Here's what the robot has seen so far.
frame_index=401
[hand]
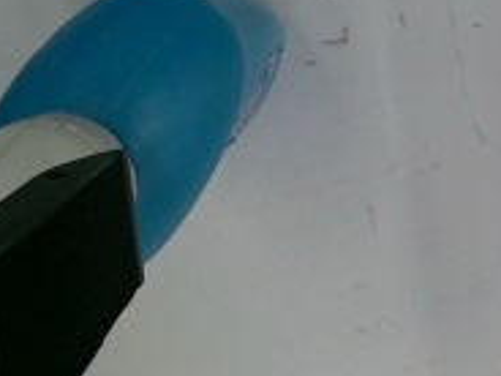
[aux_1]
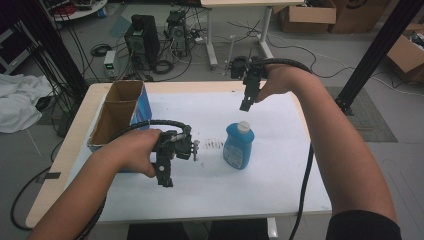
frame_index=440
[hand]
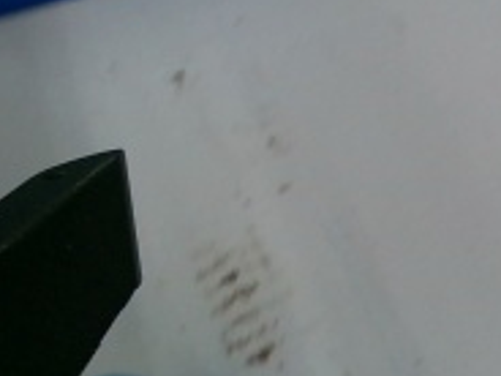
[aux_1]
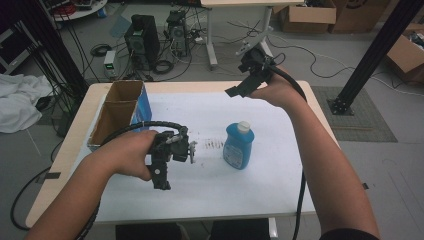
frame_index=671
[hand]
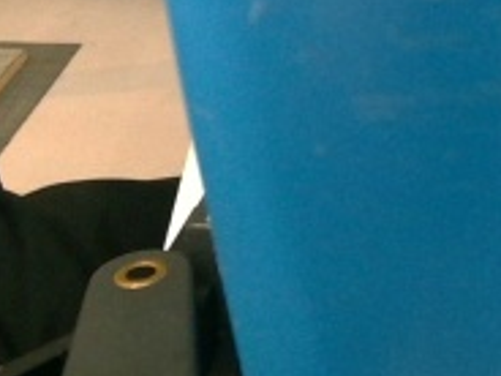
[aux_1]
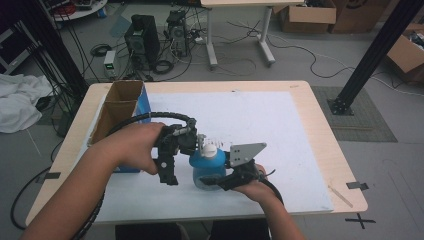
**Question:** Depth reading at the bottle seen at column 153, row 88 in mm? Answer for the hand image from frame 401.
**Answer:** 143 mm

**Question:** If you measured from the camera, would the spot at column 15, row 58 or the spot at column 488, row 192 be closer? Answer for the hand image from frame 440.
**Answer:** the spot at column 488, row 192

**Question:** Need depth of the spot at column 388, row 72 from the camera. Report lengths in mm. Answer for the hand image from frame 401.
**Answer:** 295 mm

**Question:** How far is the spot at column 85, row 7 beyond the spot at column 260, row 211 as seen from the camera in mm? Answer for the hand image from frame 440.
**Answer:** 61 mm

